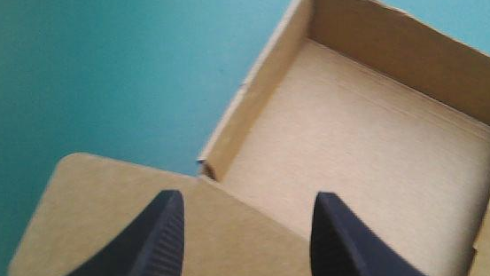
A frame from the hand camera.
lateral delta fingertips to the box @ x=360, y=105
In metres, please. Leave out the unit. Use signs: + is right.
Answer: 0.111
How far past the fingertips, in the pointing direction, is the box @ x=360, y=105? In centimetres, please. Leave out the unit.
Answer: 29.7
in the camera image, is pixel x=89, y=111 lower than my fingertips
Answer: no
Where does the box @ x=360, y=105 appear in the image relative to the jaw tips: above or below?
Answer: above
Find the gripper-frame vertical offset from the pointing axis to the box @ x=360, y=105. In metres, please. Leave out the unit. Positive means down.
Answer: 0.076
